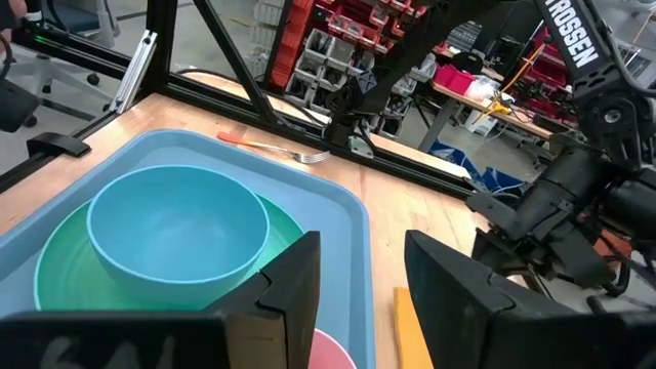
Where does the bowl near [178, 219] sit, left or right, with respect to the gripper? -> left
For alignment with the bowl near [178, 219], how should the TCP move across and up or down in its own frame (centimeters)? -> left: 16.2 cm, down: 9.2 cm
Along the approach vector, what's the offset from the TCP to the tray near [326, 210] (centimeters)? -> 37.5 cm
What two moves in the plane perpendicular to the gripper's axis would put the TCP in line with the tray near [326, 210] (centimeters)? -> left: 1.7 cm, down: 16.1 cm
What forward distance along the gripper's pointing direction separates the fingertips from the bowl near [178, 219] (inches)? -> 7.9 in
